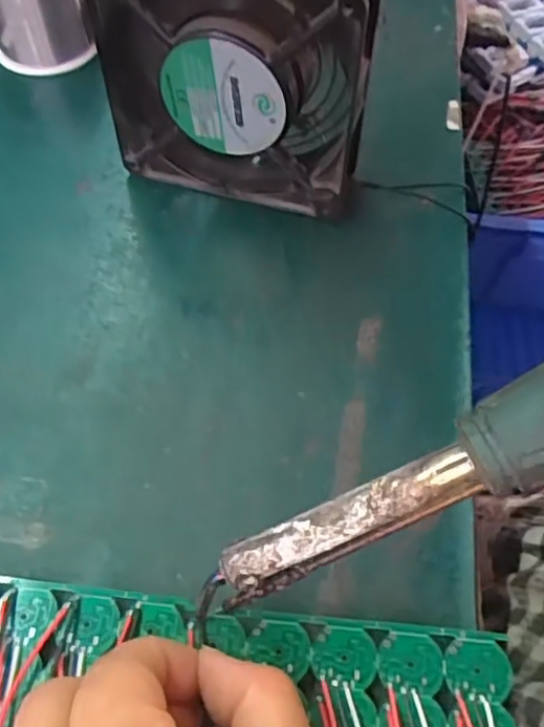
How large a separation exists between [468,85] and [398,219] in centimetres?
72.1

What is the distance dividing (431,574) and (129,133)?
0.823ft

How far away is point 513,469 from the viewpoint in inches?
7.24

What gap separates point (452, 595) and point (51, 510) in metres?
0.15

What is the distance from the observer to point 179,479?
0.26 meters

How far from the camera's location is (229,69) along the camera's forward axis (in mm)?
278

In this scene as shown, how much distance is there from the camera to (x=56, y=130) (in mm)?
374

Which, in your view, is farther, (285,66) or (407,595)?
(285,66)

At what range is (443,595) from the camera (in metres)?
0.24

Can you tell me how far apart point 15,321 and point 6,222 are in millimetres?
63

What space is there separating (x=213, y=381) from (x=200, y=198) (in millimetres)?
111

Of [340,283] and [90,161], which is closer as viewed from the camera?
[340,283]

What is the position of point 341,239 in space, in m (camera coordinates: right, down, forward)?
(0.035, -0.062, 0.331)

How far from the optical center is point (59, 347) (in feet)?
0.96

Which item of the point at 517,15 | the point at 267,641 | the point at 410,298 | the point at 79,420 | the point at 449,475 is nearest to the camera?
the point at 449,475

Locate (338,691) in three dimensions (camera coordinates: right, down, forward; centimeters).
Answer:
(2.1, 10.5, 21.7)

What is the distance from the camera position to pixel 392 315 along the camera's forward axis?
0.30 m

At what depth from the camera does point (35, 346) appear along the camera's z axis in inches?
11.59

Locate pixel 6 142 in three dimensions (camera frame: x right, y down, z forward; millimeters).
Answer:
(-150, -125, 366)

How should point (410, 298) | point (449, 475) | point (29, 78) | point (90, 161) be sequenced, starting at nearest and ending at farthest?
1. point (449, 475)
2. point (410, 298)
3. point (90, 161)
4. point (29, 78)

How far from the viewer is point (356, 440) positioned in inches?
10.76

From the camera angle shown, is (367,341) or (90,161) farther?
(90,161)

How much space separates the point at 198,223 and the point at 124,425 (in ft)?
0.39
